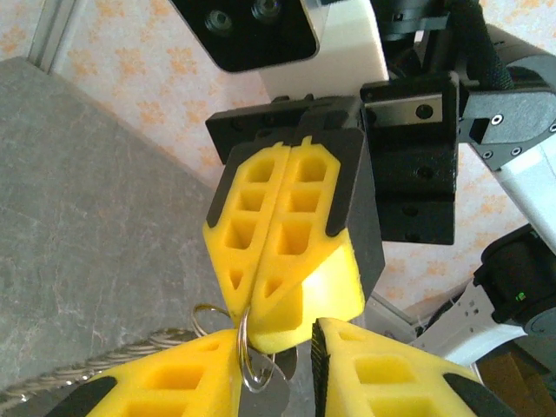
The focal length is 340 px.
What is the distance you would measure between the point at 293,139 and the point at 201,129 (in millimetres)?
586

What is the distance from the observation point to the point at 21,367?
1.072 feet

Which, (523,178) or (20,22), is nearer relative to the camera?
(523,178)

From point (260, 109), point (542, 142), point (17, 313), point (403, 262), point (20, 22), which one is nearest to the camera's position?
point (260, 109)

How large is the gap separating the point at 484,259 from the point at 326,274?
37.1 centimetres

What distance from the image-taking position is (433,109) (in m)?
0.12

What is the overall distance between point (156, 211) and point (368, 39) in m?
0.50

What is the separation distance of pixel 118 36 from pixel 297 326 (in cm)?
65.4

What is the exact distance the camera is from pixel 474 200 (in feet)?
2.28

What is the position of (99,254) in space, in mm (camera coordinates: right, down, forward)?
(-231, 59, 449)

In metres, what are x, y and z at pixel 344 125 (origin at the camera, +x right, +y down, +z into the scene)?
(0.024, -0.028, 0.115)

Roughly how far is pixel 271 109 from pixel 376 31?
4.8cm

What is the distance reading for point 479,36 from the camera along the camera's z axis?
163mm

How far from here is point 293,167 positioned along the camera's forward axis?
11.4 cm

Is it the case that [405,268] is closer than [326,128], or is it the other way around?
[326,128]

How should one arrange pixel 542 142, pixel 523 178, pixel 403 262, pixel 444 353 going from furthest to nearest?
pixel 403 262, pixel 444 353, pixel 523 178, pixel 542 142

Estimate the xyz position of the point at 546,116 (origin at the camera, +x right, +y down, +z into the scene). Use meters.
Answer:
(0.146, -0.050, 0.182)

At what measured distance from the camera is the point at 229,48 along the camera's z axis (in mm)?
119

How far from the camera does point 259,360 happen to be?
3.81 inches

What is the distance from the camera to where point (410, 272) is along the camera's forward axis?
2.702 ft

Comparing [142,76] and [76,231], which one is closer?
[76,231]

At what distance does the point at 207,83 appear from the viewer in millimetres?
620

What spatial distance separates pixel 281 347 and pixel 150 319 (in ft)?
1.29
